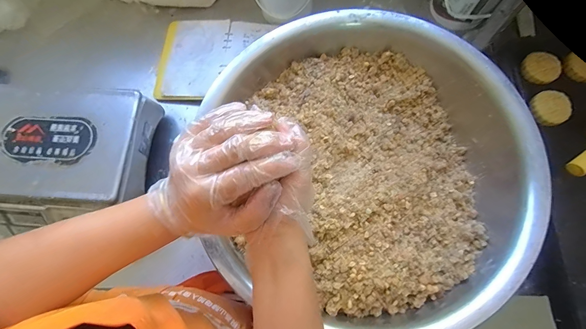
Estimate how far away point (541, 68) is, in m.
0.62
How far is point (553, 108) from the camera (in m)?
0.58
